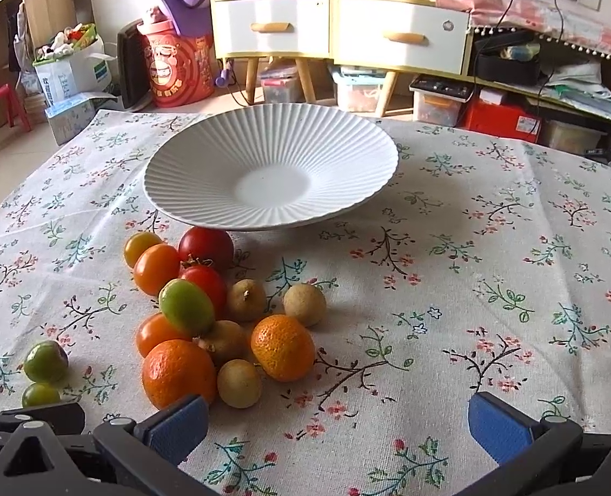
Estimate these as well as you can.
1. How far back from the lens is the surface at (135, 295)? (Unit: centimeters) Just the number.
27.4
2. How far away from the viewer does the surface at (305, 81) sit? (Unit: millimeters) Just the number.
1237
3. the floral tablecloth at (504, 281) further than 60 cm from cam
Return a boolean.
false
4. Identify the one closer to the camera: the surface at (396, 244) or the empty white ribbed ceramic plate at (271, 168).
surface at (396, 244)
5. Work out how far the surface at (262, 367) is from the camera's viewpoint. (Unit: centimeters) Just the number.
20.8
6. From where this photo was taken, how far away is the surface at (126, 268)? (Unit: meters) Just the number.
0.297
